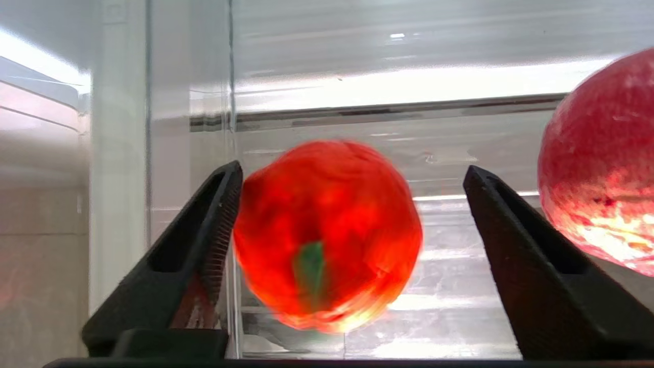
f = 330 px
**Question:** Tell me the distance between the surface at (431, 340) and the surface at (423, 308). Use millimeters.
**Answer:** ~94 mm

**Question:** Quick one: depth of the surface at (371, 343)? Use millimeters.
**Answer:** ~994 mm

**Question:** How far from the surface at (397, 317) is the surface at (371, 343)? Use millimeters.
**Answer:** ~111 mm

**Question:** Is the separation between the surface at (58, 233) and the camera under 2000 mm? True or false?
**Answer:** True

**Question:** What is the distance between the camera and the surface at (60, 340)? Use millimeters.
**Answer:** ~1109 mm

**Question:** The surface at (423, 308) — depth? Use millimeters.
**Answer:** ~982 mm

**Question:** What distance is the surface at (431, 340) from the camera at? Use millimeters.
**Answer:** ~974 mm

